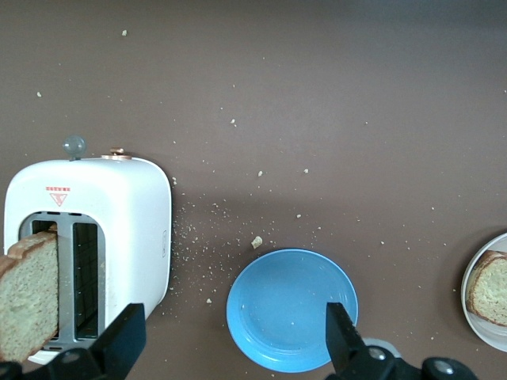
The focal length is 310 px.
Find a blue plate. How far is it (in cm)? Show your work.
Pixel: (280, 294)
Endpoints: (254, 361), (326, 258)
Span in the image = sqrt((326 - 254)^2 + (361 - 258)^2) = 126 px
True span ≈ 19.6 cm
Distance = focal length * true span / span in the image = 310 * 19.6 / 126 = 48.2 cm
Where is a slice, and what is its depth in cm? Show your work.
Pixel: (28, 268)
Endpoints: (28, 236), (28, 355)
Span in the image = 355 - 236 = 119 px
True span ≈ 11.0 cm
Distance = focal length * true span / span in the image = 310 * 11.0 / 119 = 28.7 cm
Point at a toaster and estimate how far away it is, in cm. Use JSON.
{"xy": [108, 202], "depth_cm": 30.3}
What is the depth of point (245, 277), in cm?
45.8
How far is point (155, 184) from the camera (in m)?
0.397
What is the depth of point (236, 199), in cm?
46.2
